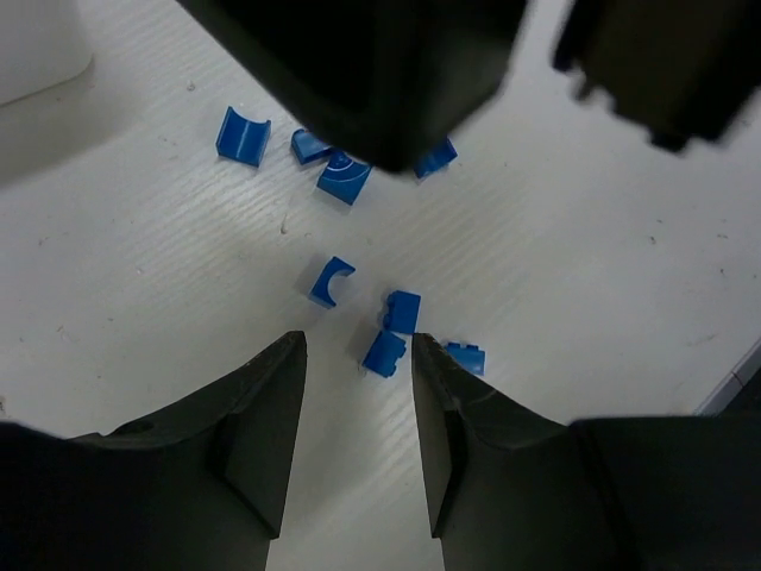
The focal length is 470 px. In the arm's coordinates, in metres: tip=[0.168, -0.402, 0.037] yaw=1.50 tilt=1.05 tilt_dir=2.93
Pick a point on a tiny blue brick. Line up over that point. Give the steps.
Tiny blue brick: at (387, 350)
Spot straight below the gripper: (350, 345)
Offset right in the picture ≈ 0.013 m
Offset up in the picture ≈ -0.002 m
Picture right, in the arm's axes = (cos(yaw), sin(yaw)) = (cos(1.50), sin(1.50)) = (0.071, 0.997)
Picture up, in the arm's axes = (-sin(yaw), cos(yaw)) = (-0.997, 0.071)
Move = offset right · picture right + offset up · picture up = 0.013 · (0.071, 0.997) + (-0.002) · (-0.997, 0.071) = (0.003, 0.013) m
Target = tip + move = (0.168, -0.402) + (0.003, 0.013) = (0.171, -0.389) m
Distance to move = √(0.003² + 0.013²) = 0.013 m
Already lined up (within 0.02 m)? 0.013 < 0.02, so yes
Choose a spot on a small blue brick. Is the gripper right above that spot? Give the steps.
Small blue brick: at (469, 356)
Spot straight below the gripper: (350, 345)
Offset right in the picture ≈ 0.045 m
Offset up in the picture ≈ -0.004 m
Picture right, in the arm's axes = (cos(yaw), sin(yaw)) = (cos(1.50), sin(1.50)) = (0.071, 0.997)
Picture up, in the arm's axes = (-sin(yaw), cos(yaw)) = (-0.997, 0.071)
Move = offset right · picture right + offset up · picture up = 0.045 · (0.071, 0.997) + (-0.004) · (-0.997, 0.071) = (0.007, 0.045) m
Target = tip + move = (0.168, -0.402) + (0.007, 0.045) = (0.175, -0.357) m
Distance to move = √(0.007² + 0.045²) = 0.046 m
Lined up (within 0.02 m)? 0.046 ≥ 0.02, so no
